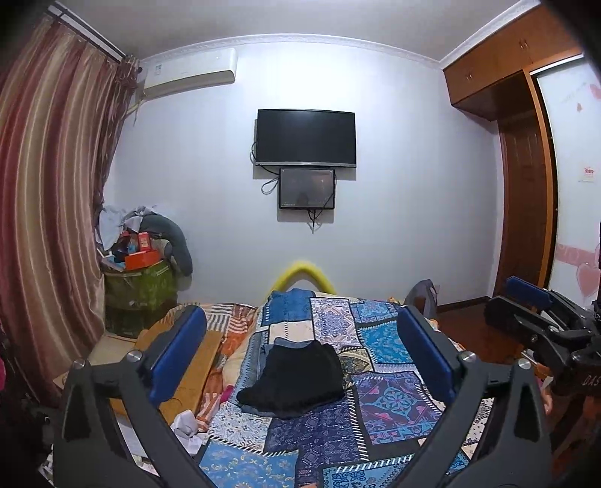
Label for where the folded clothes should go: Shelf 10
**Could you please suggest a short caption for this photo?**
Dark folded clothes on a patchwork bedspread

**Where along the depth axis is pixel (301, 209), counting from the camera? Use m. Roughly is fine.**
Approx. 1.7m.

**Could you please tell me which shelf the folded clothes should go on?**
Shelf 10

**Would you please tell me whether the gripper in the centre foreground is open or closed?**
Open

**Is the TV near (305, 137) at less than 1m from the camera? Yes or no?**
No.

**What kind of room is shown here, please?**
A bedroom

